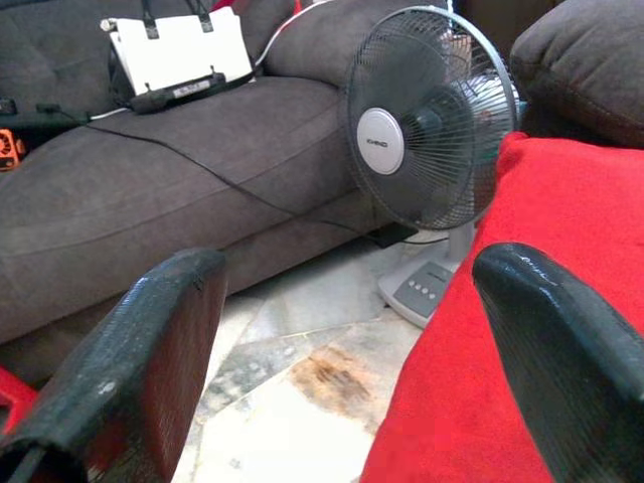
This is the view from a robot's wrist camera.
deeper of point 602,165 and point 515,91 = Point 515,91
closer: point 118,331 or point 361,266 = Point 118,331
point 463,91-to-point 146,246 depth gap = 7.6 in
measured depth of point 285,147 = 30.6 in
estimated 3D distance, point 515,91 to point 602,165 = 7.4 in
